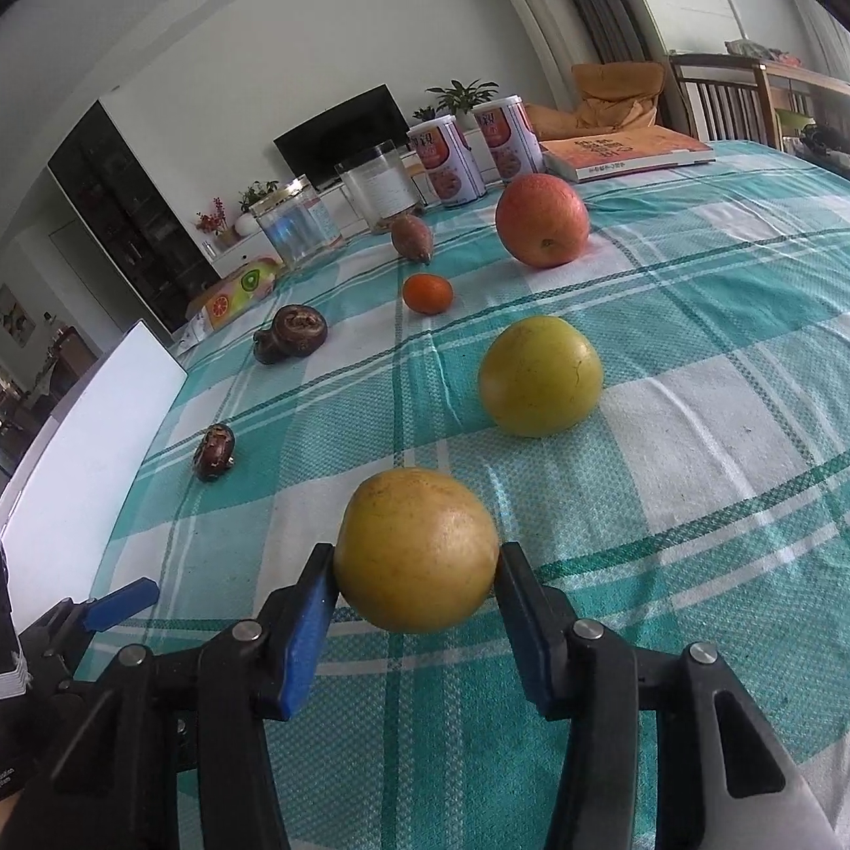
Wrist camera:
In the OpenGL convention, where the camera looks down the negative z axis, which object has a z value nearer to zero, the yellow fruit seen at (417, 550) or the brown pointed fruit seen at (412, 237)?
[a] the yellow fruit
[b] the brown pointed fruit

[a] the yellow fruit

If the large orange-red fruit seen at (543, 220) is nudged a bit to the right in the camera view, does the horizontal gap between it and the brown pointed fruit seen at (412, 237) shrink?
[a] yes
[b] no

[b] no

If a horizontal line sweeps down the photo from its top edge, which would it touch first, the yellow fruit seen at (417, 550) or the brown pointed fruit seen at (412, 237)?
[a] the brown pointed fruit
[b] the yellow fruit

[a] the brown pointed fruit

